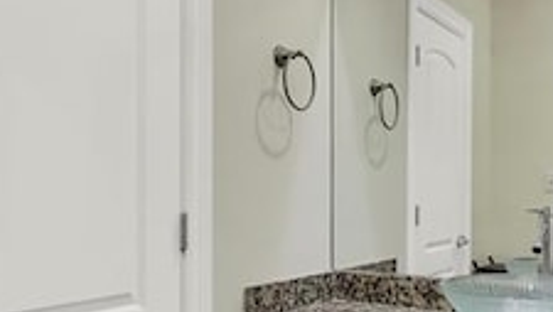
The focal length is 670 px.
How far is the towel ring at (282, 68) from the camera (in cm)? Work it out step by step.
Edge pixels: (286, 45), (302, 112)
Real size ≈ 22.5 cm
Size in pixels = √((302 - 286)² + (112 - 45)²) = 69 px
Depth = focal length · real size / size in pixels = 670 · 22.5 / 69 = 218.5 cm
